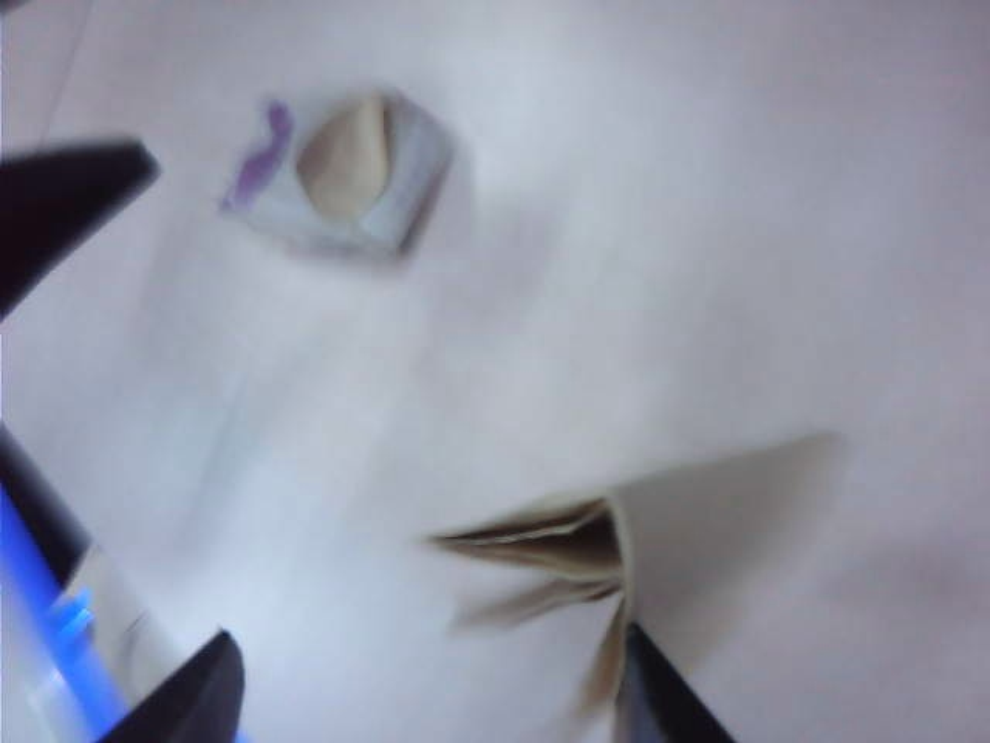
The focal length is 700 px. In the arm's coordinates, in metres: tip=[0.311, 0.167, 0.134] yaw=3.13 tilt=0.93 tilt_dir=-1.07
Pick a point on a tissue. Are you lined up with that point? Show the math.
Tissue: pixel (619, 542)
Where the gripper would land if it went straight down: (693, 595)
Offset right in the picture ≈ -0.018 m
Offset up in the picture ≈ 0.013 m
Picture right, in the arm's axes = (cos(yaw), sin(yaw)) = (cos(3.13), sin(3.13)) = (-1.000, 0.012)
Picture up, in the arm's axes = (-sin(yaw), cos(yaw)) = (-0.012, -1.000)
Move = offset right · picture right + offset up · picture up = -0.018 · (-1.000, 0.012) + 0.013 · (-0.012, -1.000) = (0.018, -0.013) m
Target = tip + move = (0.311, 0.167) + (0.018, -0.013) = (0.329, 0.154) m
Length of the move = √(0.018² + (-0.013)²) = 0.022 m
Lined up (within 0.02 m)? 0.022 ≥ 0.02, so no
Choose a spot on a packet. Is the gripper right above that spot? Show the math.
Packet: pixel (342, 174)
Where the gripper would land if it went straight down: (693, 595)
Offset right in the picture ≈ -0.108 m
Offset up in the picture ≈ 0.134 m
Picture right, in the arm's axes = (cos(yaw), sin(yaw)) = (cos(3.13), sin(3.13)) = (-1.000, 0.012)
Picture up, in the arm's axes = (-sin(yaw), cos(yaw)) = (-0.012, -1.000)
Move = offset right · picture right + offset up · picture up = -0.108 · (-1.000, 0.012) + 0.134 · (-0.012, -1.000) = (0.106, -0.135) m
Target = tip + move = (0.311, 0.167) + (0.106, -0.135) = (0.417, 0.032) m
Length of the move = √(0.106² + (-0.135)²) = 0.172 m
Lined up (within 0.02 m)? 0.172 ≥ 0.02, so no
